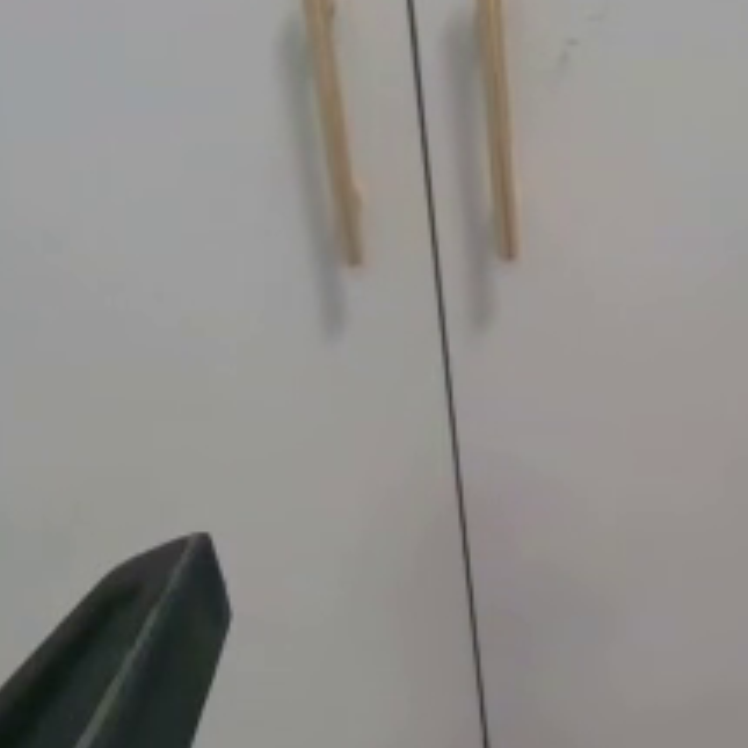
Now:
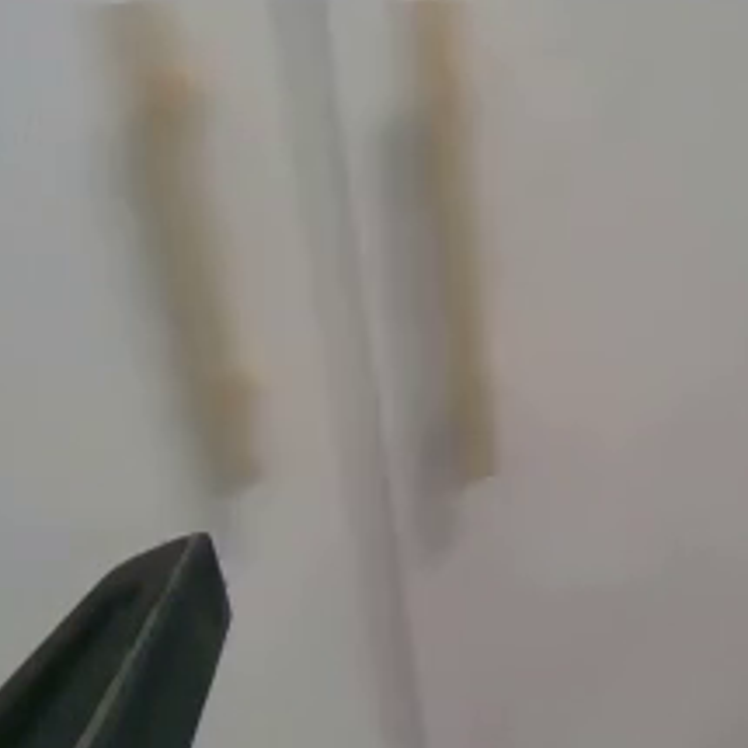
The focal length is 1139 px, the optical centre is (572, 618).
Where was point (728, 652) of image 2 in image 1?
[670, 402]
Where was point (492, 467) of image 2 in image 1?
[512, 257]
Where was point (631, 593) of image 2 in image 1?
[603, 354]
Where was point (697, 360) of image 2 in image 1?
[642, 185]
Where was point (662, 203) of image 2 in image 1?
[617, 80]
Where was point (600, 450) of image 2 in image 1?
[581, 247]
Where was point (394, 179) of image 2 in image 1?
[455, 62]
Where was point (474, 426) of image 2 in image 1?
[501, 226]
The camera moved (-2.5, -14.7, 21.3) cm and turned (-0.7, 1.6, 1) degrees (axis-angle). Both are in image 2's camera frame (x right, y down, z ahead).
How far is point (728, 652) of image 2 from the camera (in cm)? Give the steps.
Match in image 1: (670, 402)
Lens distortion: small
Corrected for the turn = (670, 402) rotated by (0.7, -1.6, -1) degrees = (634, 387)
Disparity in y = 387 - 652 = -265 px
Pixels from centre = 387 - 618 = -231 px
Depth = (focal length * move down - pixels from centre * move ahead) / disparity = (1139 * (-14.7) - (-231) * 21.3) / (-265) = (-16743.3 - (-4920.3)) / (-265) = -11823 / (-265) = 44.6 cm
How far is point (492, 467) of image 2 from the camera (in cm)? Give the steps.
Match in image 1: (512, 257)
Lens distortion: small
Corrected for the turn = (512, 257) rotated by (0.7, -1.6, -1) degrees = (473, 242)
Disparity in y = 242 - 467 = -225 px
Pixels from centre = 242 - 618 = -376 px
Depth = (focal length * move down - pixels from centre * move ahead) / disparity = (1139 * (-14.7) - (-376) * 21.3) / (-225) = (-16743.3 - (-8008.8)) / (-225) = -8734.5 / (-225) = 38.8 cm
